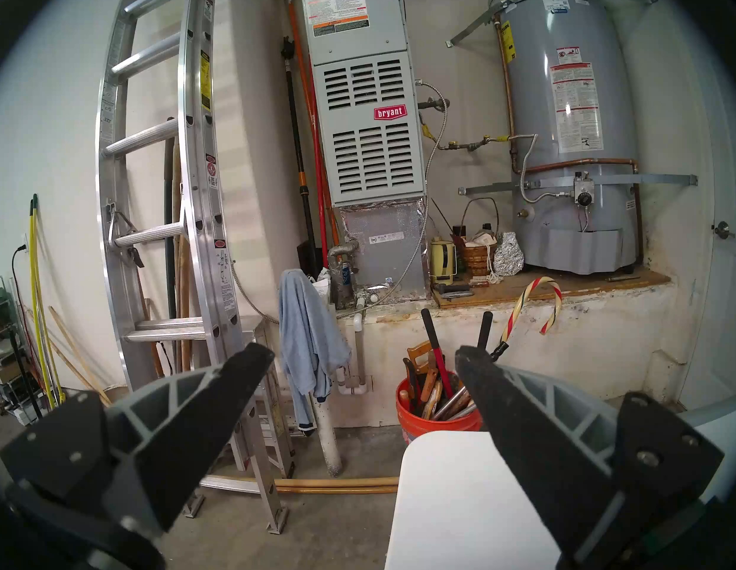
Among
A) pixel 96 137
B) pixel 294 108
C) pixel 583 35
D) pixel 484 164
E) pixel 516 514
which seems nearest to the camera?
pixel 516 514

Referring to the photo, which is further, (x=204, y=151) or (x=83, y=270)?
(x=83, y=270)

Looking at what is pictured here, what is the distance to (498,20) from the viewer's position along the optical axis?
114.2 centimetres

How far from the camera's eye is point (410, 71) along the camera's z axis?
3.024ft

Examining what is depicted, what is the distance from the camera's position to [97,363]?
133.9 cm

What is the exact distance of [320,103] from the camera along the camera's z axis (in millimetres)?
973

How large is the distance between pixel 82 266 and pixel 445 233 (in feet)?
6.655

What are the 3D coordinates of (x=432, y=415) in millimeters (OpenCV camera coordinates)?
(243, 488, 1046)

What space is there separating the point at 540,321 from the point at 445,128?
1202 mm

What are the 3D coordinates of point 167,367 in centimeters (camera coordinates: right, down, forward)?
(-98.7, 40.9, 130.2)

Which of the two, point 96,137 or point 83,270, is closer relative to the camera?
point 96,137

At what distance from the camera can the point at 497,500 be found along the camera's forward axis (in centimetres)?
24.9

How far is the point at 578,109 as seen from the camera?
1032 mm

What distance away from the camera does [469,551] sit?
206mm

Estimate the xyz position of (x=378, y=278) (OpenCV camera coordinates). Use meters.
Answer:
(0.052, -0.028, 1.330)

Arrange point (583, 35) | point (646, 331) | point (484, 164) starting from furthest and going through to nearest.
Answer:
1. point (484, 164)
2. point (646, 331)
3. point (583, 35)

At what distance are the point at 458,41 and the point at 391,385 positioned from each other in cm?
192.5

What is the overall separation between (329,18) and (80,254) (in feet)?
5.095

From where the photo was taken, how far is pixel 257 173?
3.533 feet

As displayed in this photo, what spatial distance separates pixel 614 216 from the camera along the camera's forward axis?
1093 millimetres

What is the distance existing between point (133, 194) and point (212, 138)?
1.944ft

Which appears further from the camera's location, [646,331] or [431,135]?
[431,135]

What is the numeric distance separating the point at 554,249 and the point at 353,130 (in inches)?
39.28
